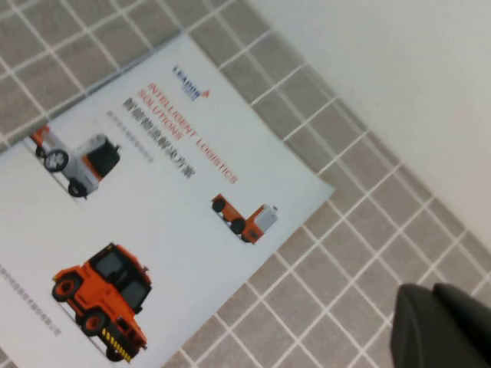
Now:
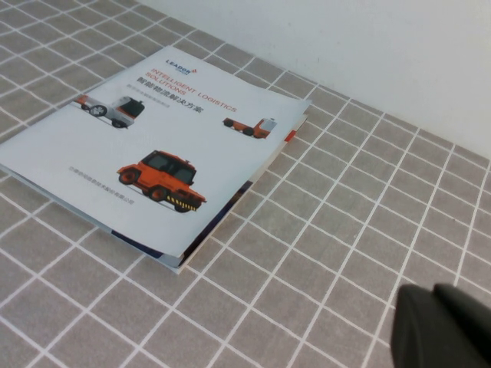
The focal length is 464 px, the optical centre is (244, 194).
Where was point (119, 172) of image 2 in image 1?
[55, 278]
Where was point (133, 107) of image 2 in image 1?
[105, 158]
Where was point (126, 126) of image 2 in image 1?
[86, 194]
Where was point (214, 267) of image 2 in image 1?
out of view
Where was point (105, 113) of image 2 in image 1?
[64, 167]
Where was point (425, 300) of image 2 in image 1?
on the gripper
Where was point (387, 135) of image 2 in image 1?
[421, 239]
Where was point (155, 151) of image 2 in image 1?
[111, 244]
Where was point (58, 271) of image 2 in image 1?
out of view
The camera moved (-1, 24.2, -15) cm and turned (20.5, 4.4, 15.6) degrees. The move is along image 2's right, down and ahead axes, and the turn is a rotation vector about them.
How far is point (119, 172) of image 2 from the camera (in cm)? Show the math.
Match in image 1: (55, 278)
Lens distortion: small
Corrected for the turn = (55, 278) rotated by (-20.5, -4.4, -15.6) degrees = (37, 543)
Shift in y = 543 - 172 = 371 px
Pixels from centre = 543 - 194 = 349 px
Depth = (focal length * move down - pixels from centre * move ahead) / shift = (464 * 24.2 - 349 * (-15)) / 371 = (11228.8 - (-5235)) / 371 = 16463.8 / 371 = 44.4 cm
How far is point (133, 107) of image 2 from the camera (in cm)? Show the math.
Match in image 1: (105, 158)
Lens distortion: small
Corrected for the turn = (105, 158) rotated by (-20.5, -4.4, -15.6) degrees = (75, 375)
Shift in y = 375 - 107 = 268 px
Pixels from centre = 375 - 194 = 181 px
Depth = (focal length * move down - pixels from centre * move ahead) / shift = (464 * 24.2 - 181 * (-15)) / 268 = (11228.8 - (-2715)) / 268 = 13943.8 / 268 = 52.0 cm
